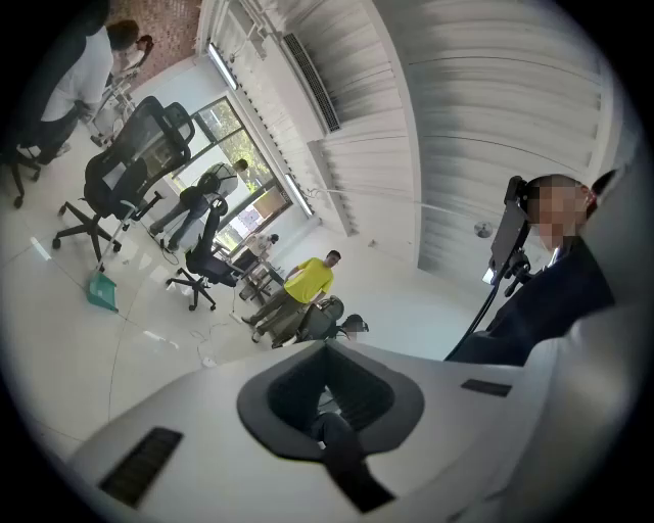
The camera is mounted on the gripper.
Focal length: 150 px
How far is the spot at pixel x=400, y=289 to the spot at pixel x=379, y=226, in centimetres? Approximately 188.4 cm
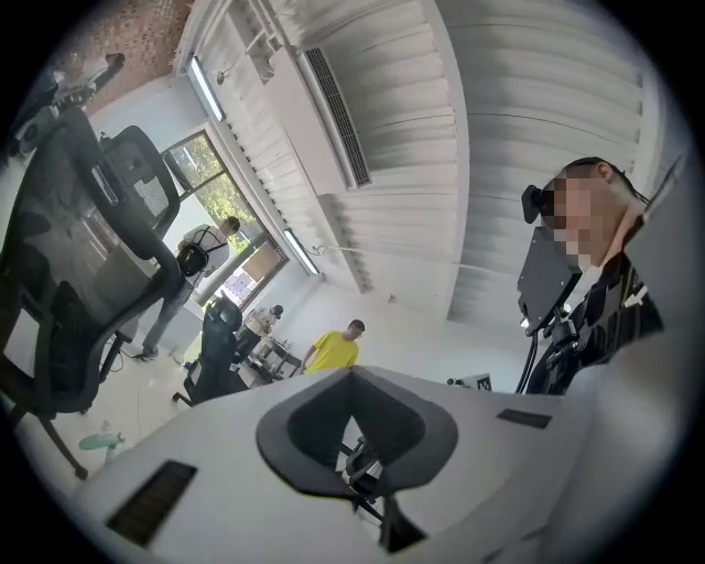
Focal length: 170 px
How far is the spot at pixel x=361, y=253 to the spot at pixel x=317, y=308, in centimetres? Approximately 266.1 cm
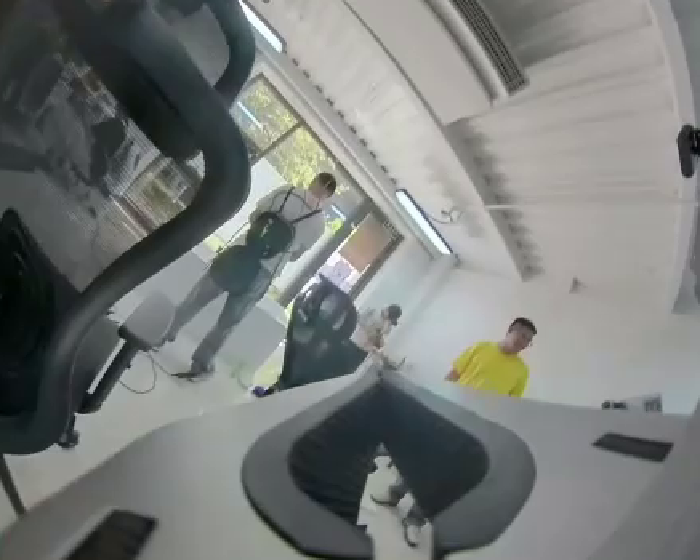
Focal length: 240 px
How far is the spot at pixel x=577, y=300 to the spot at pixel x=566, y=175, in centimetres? Approximately 241.6 cm
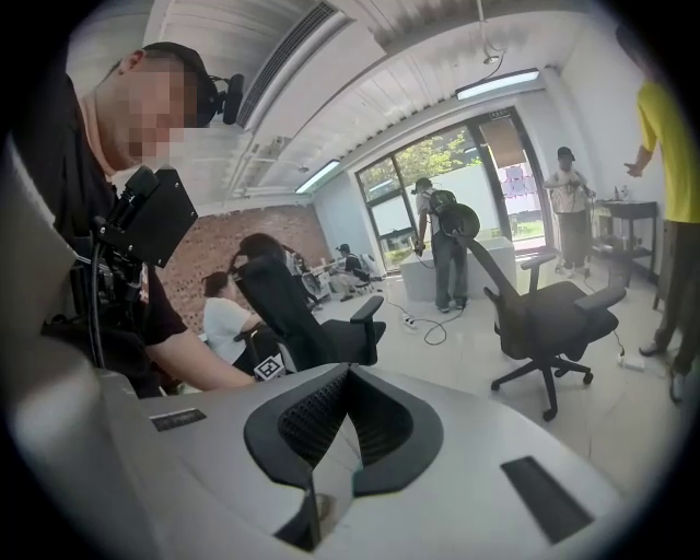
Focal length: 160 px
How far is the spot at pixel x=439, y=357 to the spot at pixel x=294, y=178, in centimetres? Approximately 576.0 cm
